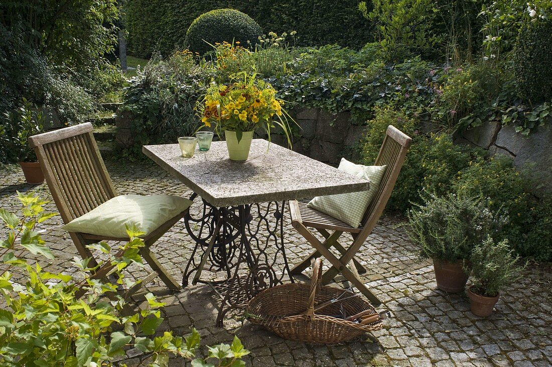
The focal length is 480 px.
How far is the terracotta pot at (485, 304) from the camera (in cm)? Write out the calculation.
Edge pixels: (468, 296), (499, 296)
Real size ≈ 20.3 cm
Size in pixels = 499 − 468 = 31 px
Distance = focal length × real size / size in pixels = 480 × 20.3 / 31 = 314.3 cm
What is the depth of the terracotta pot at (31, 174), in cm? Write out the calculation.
Edge pixels: (18, 162), (43, 182)
Real size ≈ 38.4 cm
Size in pixels = √((43 − 18)² + (182 − 162)²) = 32 px
Distance = focal length × real size / size in pixels = 480 × 38.4 / 32 = 576.0 cm
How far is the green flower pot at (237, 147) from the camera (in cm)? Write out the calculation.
Edge pixels: (235, 131), (235, 161)
Real size ≈ 20.0 cm
Size in pixels = 161 − 131 = 30 px
Distance = focal length × real size / size in pixels = 480 × 20.0 / 30 = 320.0 cm
